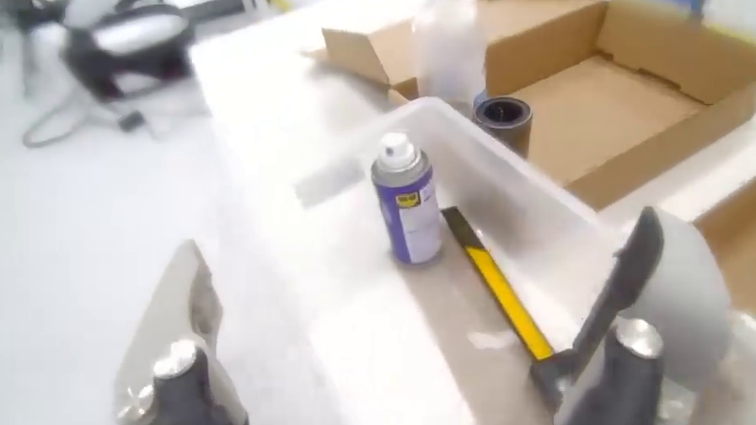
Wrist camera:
Q: Teleop here, how wide is the can so I can set the jaws?
A: approx. 0.041 m
